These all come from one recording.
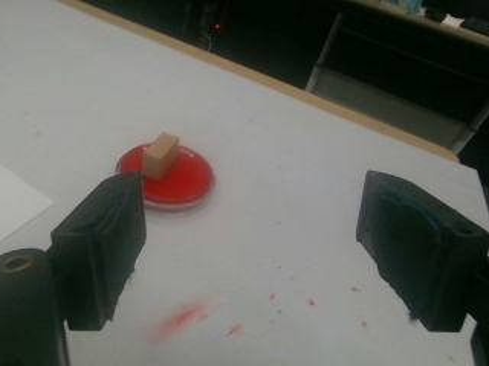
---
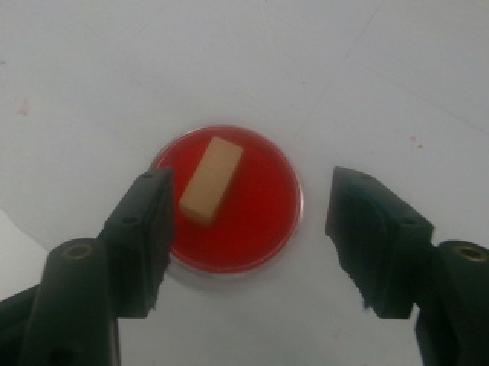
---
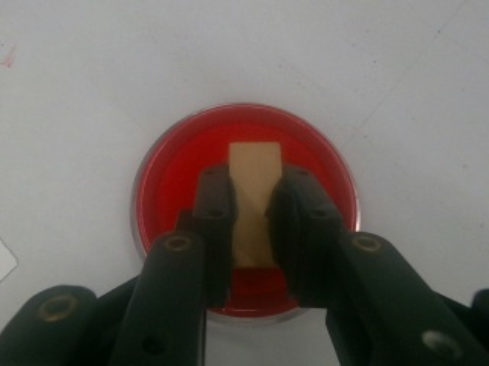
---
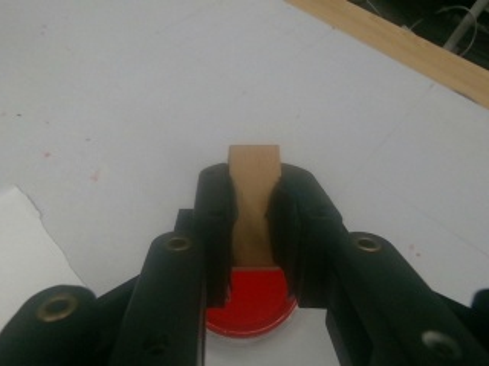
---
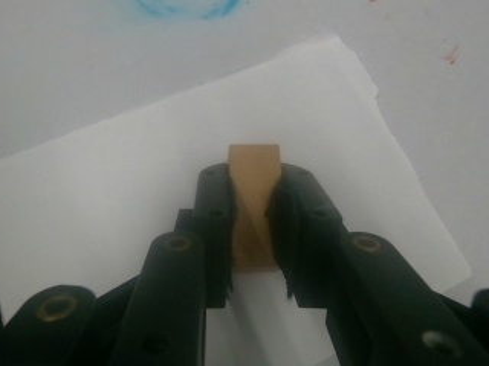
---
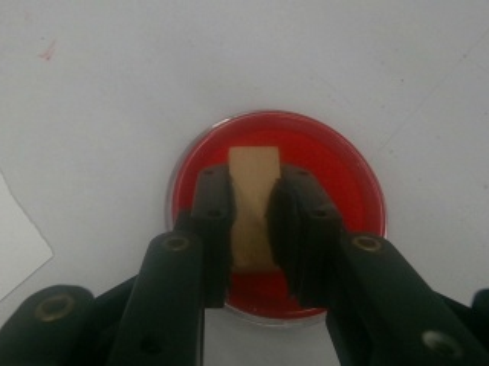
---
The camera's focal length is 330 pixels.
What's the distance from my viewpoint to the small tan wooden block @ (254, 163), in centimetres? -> 9.6
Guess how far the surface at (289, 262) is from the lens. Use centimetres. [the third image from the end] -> 8.4
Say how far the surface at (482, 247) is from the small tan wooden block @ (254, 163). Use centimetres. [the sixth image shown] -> 10.7
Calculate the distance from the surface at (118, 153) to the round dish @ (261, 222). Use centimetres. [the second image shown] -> 8.6
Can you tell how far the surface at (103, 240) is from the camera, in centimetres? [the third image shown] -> 12.0
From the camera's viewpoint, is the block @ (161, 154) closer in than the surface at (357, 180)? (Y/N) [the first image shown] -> Y
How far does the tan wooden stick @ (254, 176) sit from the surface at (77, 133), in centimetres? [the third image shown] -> 8.4
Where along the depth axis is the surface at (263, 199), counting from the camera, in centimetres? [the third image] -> 9.3
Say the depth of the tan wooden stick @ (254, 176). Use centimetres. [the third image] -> 9.4
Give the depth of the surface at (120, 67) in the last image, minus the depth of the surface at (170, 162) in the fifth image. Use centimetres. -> 2.9
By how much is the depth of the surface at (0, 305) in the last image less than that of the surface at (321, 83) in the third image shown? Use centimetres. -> 3.9
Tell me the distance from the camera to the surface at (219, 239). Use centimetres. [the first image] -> 24.5
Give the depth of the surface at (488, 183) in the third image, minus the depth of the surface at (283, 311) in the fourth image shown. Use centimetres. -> -4.7
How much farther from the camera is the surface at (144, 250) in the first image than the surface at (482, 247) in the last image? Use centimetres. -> 8.1
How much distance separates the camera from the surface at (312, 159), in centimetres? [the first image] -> 37.0
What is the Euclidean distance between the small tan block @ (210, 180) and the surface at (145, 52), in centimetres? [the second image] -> 11.2
